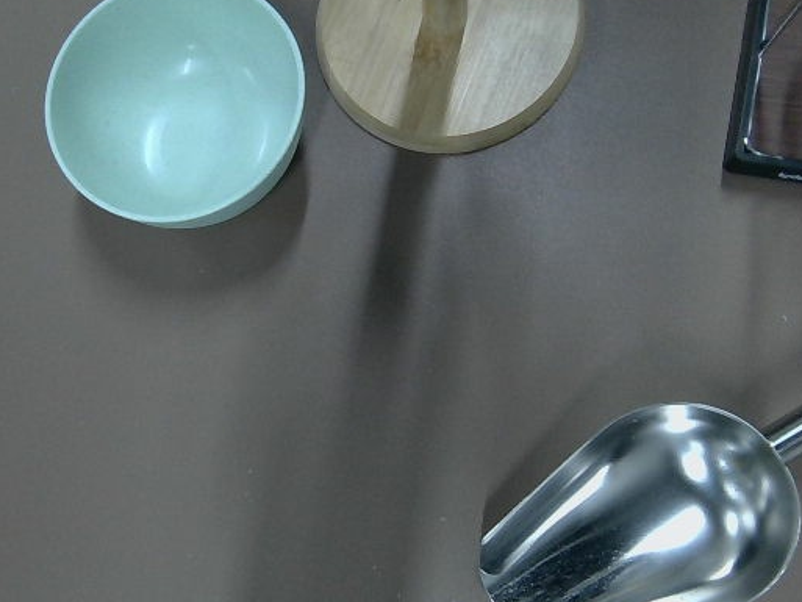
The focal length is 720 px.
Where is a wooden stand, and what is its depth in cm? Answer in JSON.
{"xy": [443, 71], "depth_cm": 39.8}
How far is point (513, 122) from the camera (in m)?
0.393
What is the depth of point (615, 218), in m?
0.388
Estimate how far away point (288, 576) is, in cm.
37.8
